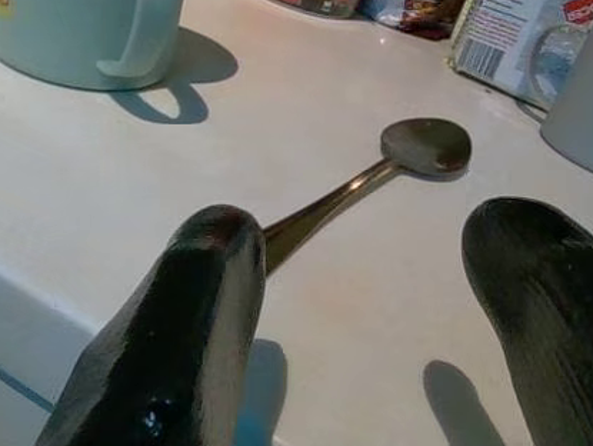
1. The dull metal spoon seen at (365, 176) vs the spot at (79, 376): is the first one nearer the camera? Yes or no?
no
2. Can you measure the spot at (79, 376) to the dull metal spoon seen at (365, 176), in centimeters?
18.6 centimeters
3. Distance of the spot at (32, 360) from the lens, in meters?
0.150 meters
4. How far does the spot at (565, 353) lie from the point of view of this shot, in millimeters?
70 millimeters
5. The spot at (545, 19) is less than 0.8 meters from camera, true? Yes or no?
yes
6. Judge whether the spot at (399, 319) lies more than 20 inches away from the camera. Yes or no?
no
